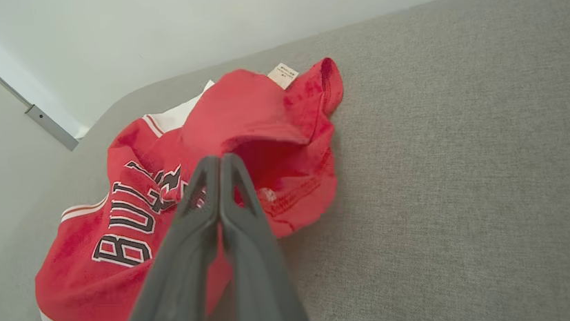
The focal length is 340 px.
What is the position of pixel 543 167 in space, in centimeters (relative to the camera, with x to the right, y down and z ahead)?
(15.4, 0.4, 22.2)

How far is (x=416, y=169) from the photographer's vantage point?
0.256 metres

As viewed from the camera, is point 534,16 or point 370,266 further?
point 534,16

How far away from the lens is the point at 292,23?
0.634 meters

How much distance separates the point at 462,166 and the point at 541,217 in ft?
0.173

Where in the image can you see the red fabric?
(260, 123)

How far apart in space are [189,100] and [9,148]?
0.907 m

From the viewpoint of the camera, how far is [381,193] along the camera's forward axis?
0.256m

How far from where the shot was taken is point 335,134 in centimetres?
31.4

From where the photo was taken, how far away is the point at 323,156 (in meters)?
0.277

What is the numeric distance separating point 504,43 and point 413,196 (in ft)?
0.544

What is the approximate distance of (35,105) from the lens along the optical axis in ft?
3.463

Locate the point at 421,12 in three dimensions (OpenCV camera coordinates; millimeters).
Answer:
(157, -172, 411)

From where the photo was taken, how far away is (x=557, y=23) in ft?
0.965

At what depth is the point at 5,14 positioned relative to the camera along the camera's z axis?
0.829 metres

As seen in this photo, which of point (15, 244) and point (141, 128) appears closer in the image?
point (141, 128)

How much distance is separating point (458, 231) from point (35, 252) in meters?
0.523
